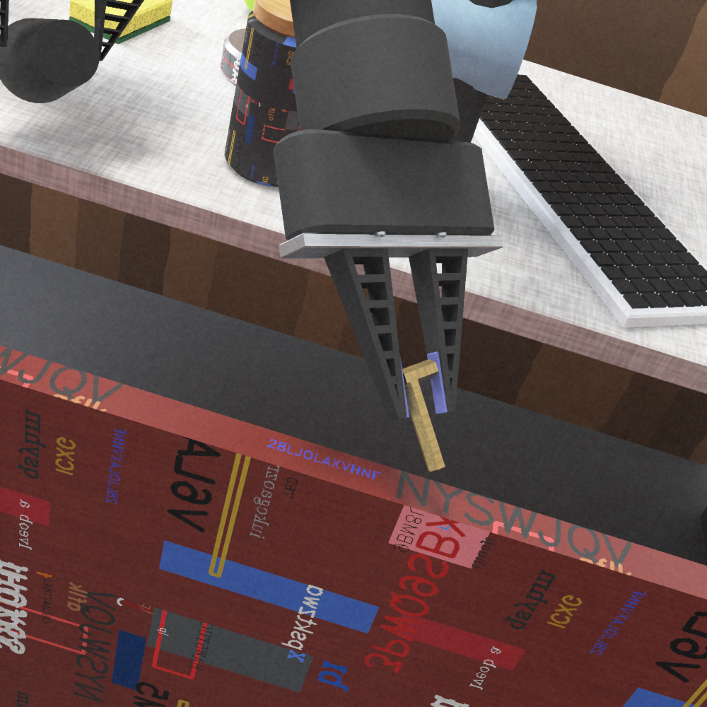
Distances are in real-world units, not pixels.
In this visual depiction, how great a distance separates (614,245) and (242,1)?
1.790ft

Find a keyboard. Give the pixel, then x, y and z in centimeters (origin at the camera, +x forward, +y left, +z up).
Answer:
[592,212], at (90.6, -22.4, 13.2)

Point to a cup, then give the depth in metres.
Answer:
(47, 59), 0.685 metres

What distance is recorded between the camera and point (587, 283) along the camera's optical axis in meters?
0.842

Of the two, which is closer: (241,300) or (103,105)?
(103,105)

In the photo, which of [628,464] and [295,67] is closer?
[295,67]

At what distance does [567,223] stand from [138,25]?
48.0 centimetres

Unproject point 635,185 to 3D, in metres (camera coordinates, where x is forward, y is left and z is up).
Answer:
(1.009, -0.294, 0.175)

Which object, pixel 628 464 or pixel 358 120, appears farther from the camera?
pixel 628 464

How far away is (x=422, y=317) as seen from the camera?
1.414 feet

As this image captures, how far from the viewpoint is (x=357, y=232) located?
0.398 metres

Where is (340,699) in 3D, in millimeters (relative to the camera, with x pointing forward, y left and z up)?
(527, 7, -189)

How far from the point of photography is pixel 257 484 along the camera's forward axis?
0.435 metres

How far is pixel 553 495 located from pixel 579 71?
66.5 cm

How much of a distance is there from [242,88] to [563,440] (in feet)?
3.504

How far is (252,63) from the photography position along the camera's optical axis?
772 mm

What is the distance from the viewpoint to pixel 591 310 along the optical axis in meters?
0.811

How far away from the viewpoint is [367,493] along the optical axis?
425 mm

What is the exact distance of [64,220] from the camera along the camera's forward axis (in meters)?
1.659
